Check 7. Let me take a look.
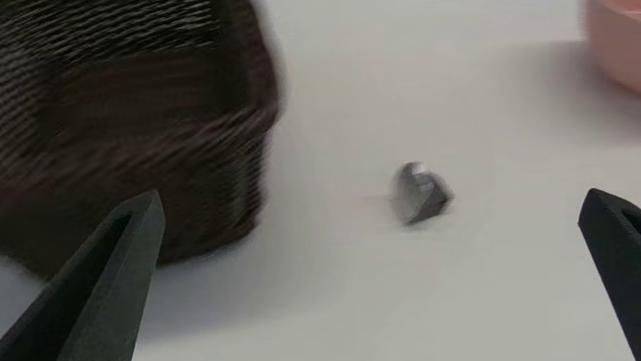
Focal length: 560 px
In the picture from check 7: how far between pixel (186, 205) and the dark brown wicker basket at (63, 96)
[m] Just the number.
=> 0.238
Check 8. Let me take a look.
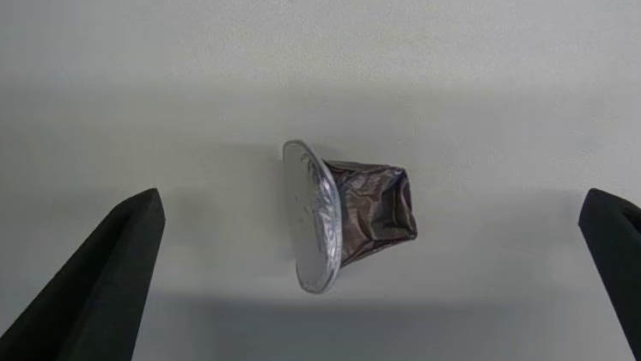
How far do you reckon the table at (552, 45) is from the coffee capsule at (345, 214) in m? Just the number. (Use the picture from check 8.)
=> 0.067
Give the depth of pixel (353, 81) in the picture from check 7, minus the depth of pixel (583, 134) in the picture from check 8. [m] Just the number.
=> 0.330
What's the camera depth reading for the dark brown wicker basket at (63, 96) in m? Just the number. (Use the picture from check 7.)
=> 0.460
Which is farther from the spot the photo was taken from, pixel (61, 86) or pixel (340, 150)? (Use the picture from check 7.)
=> pixel (61, 86)
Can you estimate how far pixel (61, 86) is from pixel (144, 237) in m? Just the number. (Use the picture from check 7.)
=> 0.409
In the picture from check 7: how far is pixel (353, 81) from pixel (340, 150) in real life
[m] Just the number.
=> 0.093
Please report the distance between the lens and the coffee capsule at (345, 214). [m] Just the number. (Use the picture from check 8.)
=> 0.123
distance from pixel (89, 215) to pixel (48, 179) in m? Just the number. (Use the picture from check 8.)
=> 0.014
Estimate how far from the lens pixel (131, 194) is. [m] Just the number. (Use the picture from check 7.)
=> 0.258
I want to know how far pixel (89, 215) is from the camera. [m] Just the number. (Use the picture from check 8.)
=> 0.152
